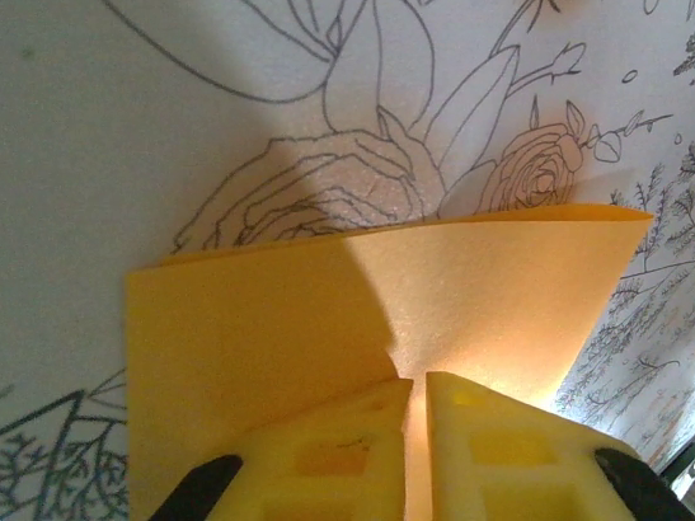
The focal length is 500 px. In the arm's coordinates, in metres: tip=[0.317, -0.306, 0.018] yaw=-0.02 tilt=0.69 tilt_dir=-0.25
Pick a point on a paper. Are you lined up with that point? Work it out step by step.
Paper: pixel (244, 336)
Where the gripper would land if it went straight down: (412, 392)
Offset right in the picture ~ -0.027 m
Offset up in the picture ~ 0.035 m
Picture right, in the arm's axes = (cos(yaw), sin(yaw)) = (cos(-0.02), sin(-0.02)) = (1.000, -0.020)
Picture up, in the arm's axes = (-sin(yaw), cos(yaw)) = (0.020, 1.000)
Move = offset right * picture right + offset up * picture up = -0.027 * (1.000, -0.020) + 0.035 * (0.020, 1.000) = (-0.026, 0.036) m
Target = tip + move = (0.317, -0.306) + (-0.026, 0.036) = (0.291, -0.270) m
Length of the move = sqrt((-0.026)**2 + 0.036**2) = 0.044 m
Lined up (within 0.02 m)? 0.044 >= 0.02, so no
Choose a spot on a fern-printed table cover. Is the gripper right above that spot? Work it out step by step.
Fern-printed table cover: pixel (228, 79)
Where the gripper would land if it went straight down: (412, 392)
Offset right in the picture ~ -0.021 m
Offset up in the picture ~ 0.067 m
Picture right, in the arm's axes = (cos(yaw), sin(yaw)) = (cos(-0.02), sin(-0.02)) = (1.000, -0.020)
Picture up, in the arm's axes = (-sin(yaw), cos(yaw)) = (0.020, 1.000)
Move = offset right * picture right + offset up * picture up = -0.021 * (1.000, -0.020) + 0.067 * (0.020, 1.000) = (-0.020, 0.067) m
Target = tip + move = (0.317, -0.306) + (-0.020, 0.067) = (0.297, -0.239) m
Length of the move = sqrt((-0.020)**2 + 0.067**2) = 0.070 m
Lined up (within 0.02 m)? 0.070 >= 0.02, so no
